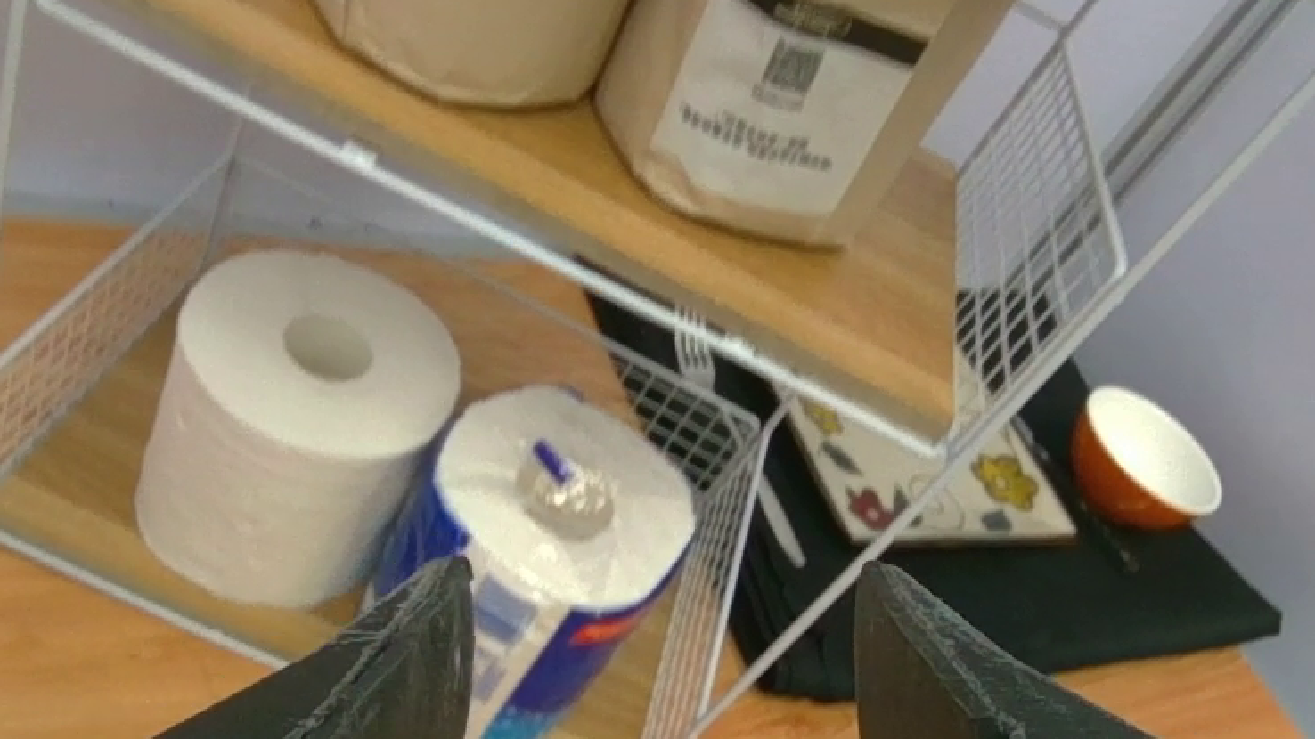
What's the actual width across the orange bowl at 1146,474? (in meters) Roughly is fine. 0.12m, roughly.
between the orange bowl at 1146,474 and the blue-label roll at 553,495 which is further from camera My answer is the orange bowl.
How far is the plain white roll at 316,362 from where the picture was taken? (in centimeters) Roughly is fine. Roughly 46cm from the viewpoint.
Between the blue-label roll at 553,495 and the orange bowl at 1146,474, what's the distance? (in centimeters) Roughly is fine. Roughly 54cm.
